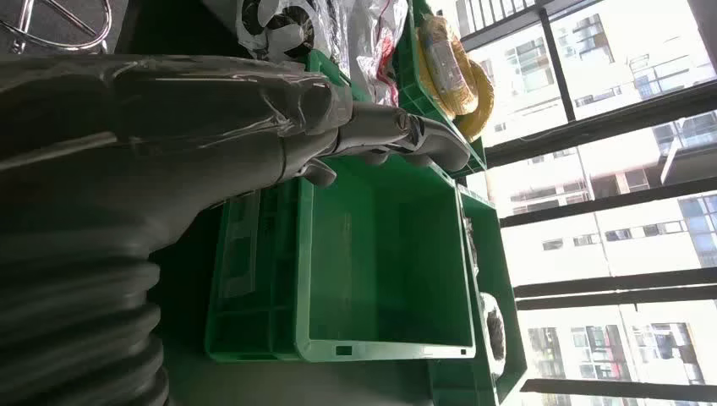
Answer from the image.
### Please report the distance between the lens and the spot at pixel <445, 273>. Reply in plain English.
Relative to the camera, the spot at pixel <445, 273> sits at a depth of 59.4 cm.

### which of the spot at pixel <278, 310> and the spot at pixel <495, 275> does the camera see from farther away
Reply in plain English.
Ranking the spot at pixel <278, 310> and the spot at pixel <495, 275> by depth, the farther comes out as the spot at pixel <495, 275>.

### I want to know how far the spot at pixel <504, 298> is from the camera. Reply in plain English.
In this image, the depth of the spot at pixel <504, 298> is roughly 78.8 cm.

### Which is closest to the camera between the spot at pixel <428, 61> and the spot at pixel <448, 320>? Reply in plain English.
In the comparison between the spot at pixel <428, 61> and the spot at pixel <448, 320>, the closer to the camera is the spot at pixel <448, 320>.

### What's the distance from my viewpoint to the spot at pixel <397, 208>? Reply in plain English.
The estimated depth of the spot at pixel <397, 208> from the camera is 67.6 cm.

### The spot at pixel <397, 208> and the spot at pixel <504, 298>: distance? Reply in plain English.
A string stretched from the spot at pixel <397, 208> to the spot at pixel <504, 298> would measure 33.1 cm.

